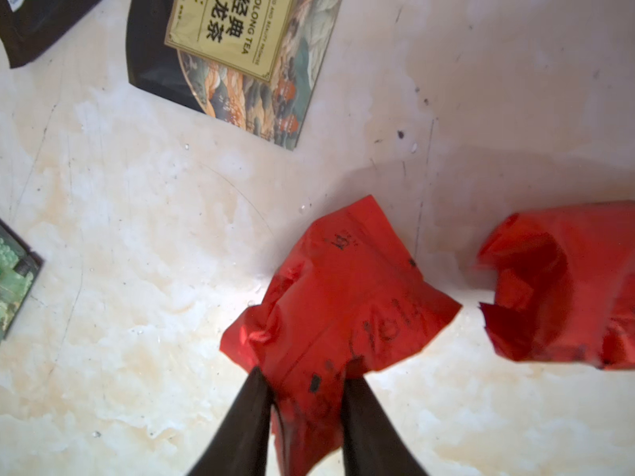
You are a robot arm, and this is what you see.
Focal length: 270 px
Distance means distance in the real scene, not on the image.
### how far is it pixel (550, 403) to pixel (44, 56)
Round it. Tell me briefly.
Around 0.30 m, point to point.

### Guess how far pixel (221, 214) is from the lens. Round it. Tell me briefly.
The camera is 0.13 m from pixel (221, 214).

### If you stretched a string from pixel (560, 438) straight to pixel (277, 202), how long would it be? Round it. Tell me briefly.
I get 0.17 m.

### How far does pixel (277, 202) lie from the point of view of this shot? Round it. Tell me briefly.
Maybe 0.13 m.

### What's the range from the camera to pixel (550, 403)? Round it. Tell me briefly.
About 0.13 m from the camera.

